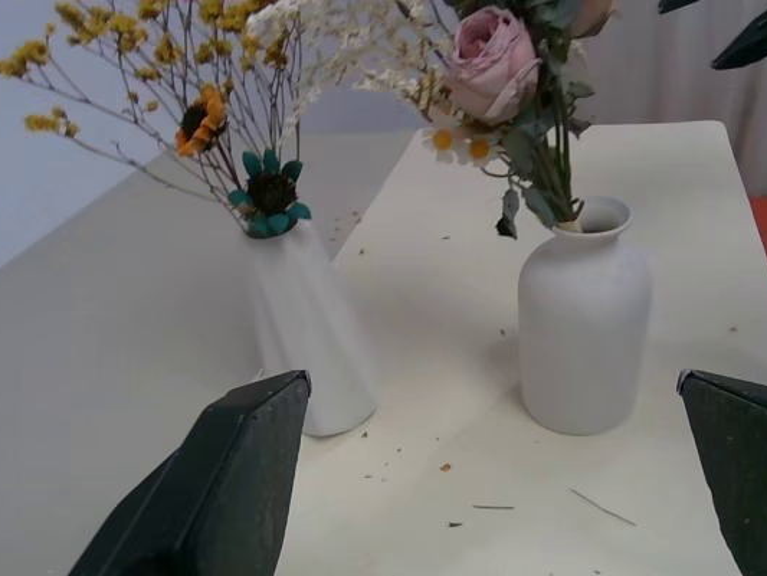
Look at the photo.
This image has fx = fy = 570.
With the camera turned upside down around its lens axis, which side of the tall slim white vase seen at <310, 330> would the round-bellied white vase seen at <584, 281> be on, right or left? left
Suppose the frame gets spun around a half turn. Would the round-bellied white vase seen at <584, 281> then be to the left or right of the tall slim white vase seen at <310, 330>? left
